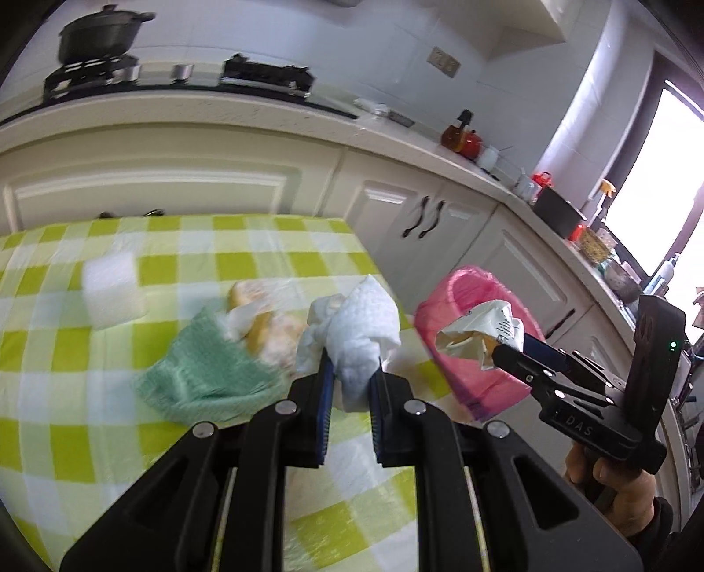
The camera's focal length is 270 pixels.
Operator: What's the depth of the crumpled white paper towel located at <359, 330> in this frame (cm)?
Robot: Close to 11.8 centimetres.
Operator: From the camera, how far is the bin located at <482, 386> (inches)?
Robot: Depth: 12.6 inches.
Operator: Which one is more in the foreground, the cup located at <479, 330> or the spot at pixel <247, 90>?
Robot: I'd say the cup located at <479, 330>.
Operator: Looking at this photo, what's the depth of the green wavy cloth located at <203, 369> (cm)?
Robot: 21.2 centimetres.
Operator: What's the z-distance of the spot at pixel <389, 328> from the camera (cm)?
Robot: Estimated at 12.3 centimetres.
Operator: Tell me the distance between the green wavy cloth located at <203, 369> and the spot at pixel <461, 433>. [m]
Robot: Straight line: 0.220 metres.
